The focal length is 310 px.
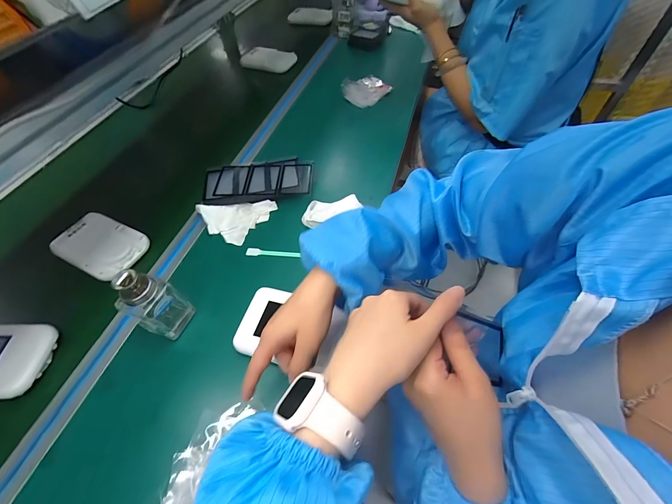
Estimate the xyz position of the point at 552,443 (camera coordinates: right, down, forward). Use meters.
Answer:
(0.148, 0.131, 0.212)

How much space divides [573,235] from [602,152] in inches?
2.69

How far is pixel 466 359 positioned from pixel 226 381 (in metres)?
0.358

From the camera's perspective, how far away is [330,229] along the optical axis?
13.45 inches

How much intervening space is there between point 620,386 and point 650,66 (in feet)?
3.671

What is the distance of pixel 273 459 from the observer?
0.579 ft

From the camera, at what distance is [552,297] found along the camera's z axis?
0.275m

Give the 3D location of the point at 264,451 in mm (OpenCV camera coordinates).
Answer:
(-42, 118, 184)

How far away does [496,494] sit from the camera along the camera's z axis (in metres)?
0.228

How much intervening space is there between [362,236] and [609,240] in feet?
0.630

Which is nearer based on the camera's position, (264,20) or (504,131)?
(504,131)

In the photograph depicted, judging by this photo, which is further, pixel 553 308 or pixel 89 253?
pixel 89 253

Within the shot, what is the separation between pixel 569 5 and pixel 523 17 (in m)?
0.070

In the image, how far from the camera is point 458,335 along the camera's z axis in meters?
0.264

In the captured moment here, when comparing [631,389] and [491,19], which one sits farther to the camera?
[491,19]

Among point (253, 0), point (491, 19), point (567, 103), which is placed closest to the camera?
point (491, 19)

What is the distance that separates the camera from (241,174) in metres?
0.626

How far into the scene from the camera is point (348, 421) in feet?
0.634

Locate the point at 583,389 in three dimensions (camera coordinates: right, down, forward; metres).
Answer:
(0.175, 0.097, 0.219)

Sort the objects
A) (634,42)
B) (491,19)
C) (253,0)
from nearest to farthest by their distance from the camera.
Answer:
(491,19), (634,42), (253,0)

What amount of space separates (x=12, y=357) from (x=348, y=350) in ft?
1.574

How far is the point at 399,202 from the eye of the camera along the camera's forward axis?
37.3 cm

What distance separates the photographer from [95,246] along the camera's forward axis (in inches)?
20.67
